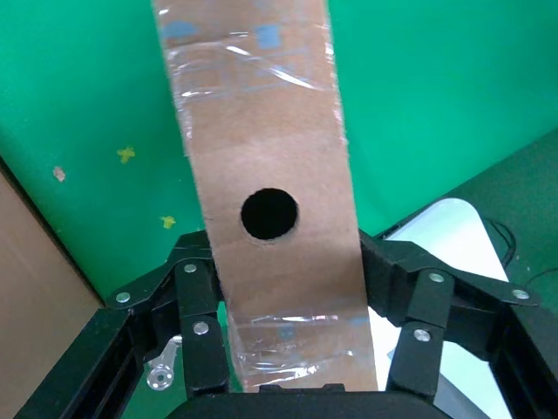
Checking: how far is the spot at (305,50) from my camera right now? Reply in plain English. It's roughly 11.5 cm from the lens.
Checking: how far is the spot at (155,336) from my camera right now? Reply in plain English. It's roughly 11.6 cm from the lens.
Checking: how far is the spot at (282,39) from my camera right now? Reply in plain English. It's roughly 11.4 cm from the lens.
